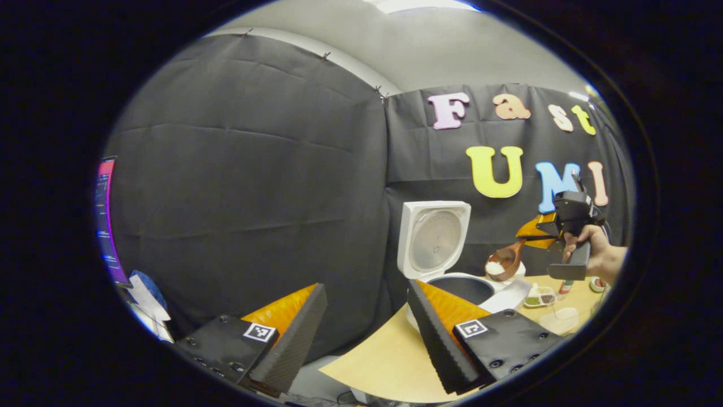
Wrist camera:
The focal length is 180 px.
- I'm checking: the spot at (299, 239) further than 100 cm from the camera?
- no
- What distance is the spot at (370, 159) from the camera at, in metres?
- 1.105 m
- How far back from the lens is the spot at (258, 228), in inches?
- 23.4 in
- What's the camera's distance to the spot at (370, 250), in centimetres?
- 109.1 cm
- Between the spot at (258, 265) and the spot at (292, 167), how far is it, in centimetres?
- 47.6 cm
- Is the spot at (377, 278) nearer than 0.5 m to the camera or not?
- no
